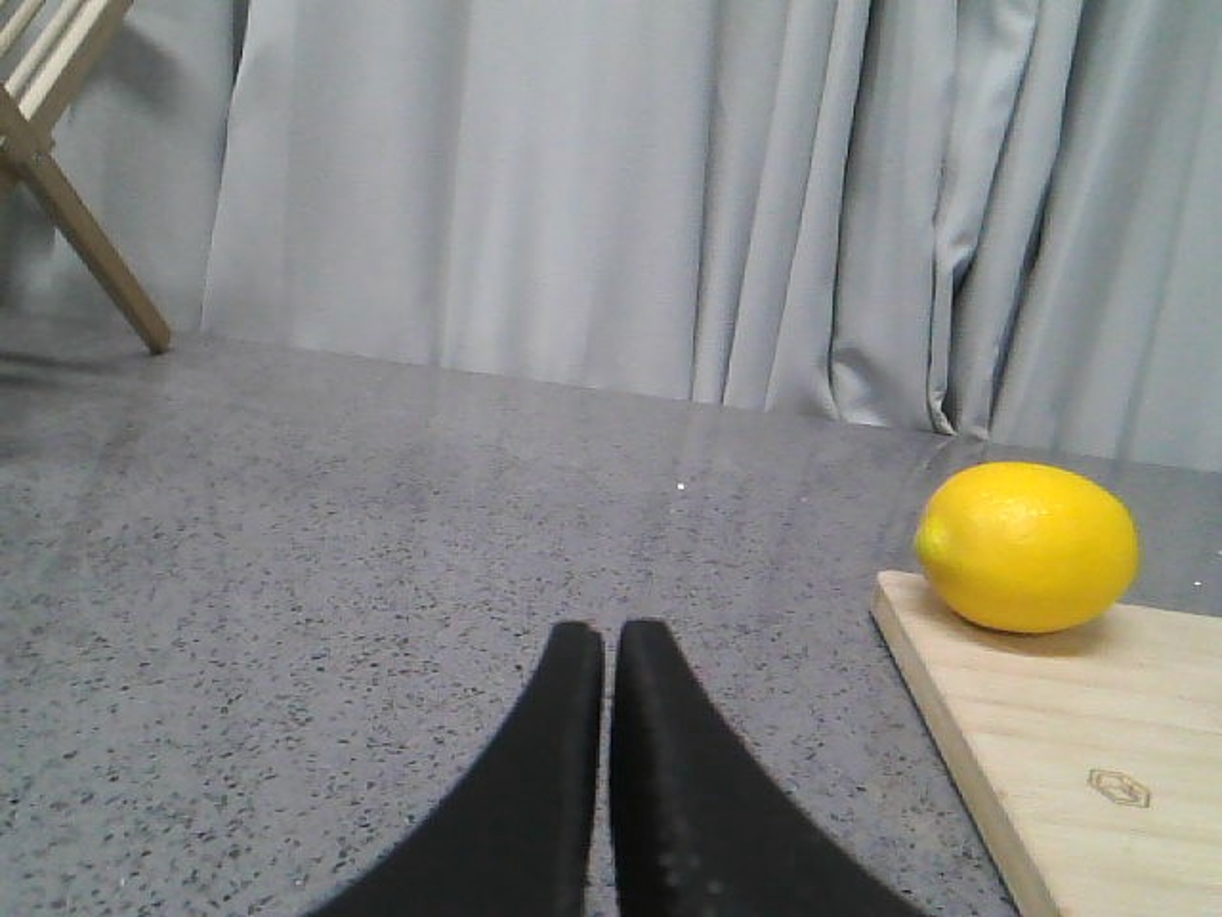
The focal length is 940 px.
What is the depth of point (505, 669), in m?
0.33
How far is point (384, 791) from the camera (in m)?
0.26
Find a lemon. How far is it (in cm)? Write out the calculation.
Position in the image: (1024, 545)
Edges: (915, 547), (1138, 547)
Size in pixels = 1138 - 915 = 223 px
Actual size ≈ 7.9 cm
Distance from the camera = focal length * actual size / size in pixels = 940 * 7.9 / 223 = 33.3 cm
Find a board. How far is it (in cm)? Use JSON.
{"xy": [1079, 736], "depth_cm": 30.1}
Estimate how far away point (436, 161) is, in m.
0.69
